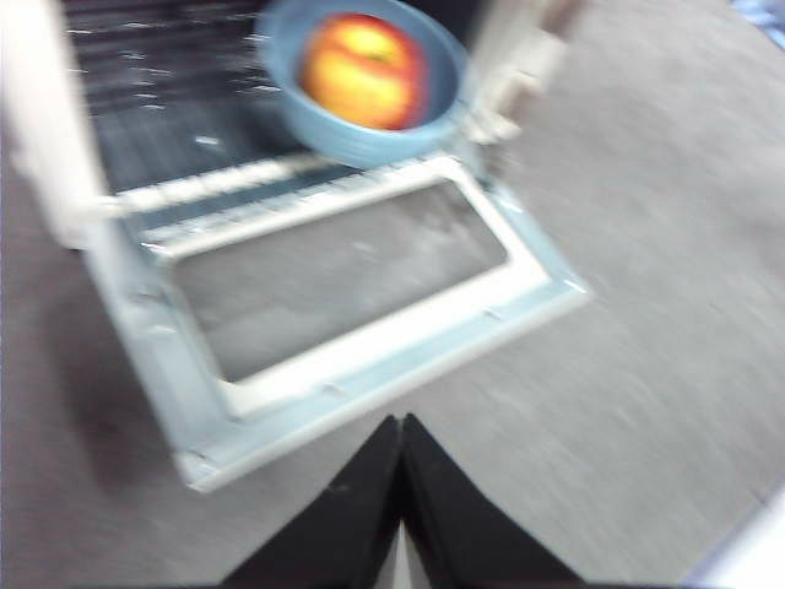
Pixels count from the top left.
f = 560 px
- Along the gripper's pointing direction, how far is the fingertip plane from the apple? No need to be exact.
- 0.28 meters forward.
- Along the gripper's pointing direction, how far is the fingertip plane from the blue bowl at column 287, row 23? No need to be exact.
- 0.28 meters forward.
- Which direction, left or right, aligns the end effector with the blue bowl?
- That's left.
